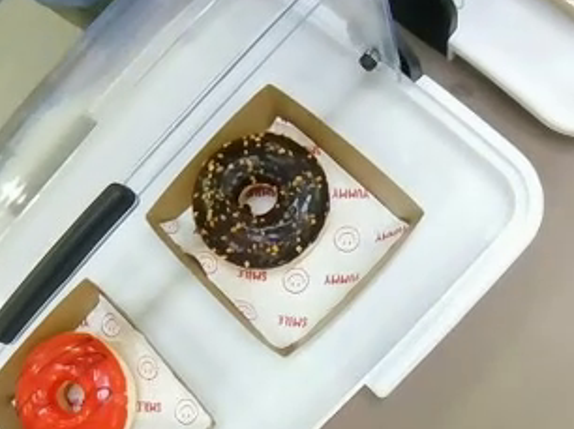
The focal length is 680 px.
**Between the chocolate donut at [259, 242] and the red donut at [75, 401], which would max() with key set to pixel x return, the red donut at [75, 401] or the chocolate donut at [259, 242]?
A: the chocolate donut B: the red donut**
A: the chocolate donut

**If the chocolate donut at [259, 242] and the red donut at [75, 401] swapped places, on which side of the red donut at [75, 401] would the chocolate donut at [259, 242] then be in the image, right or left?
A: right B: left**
B: left

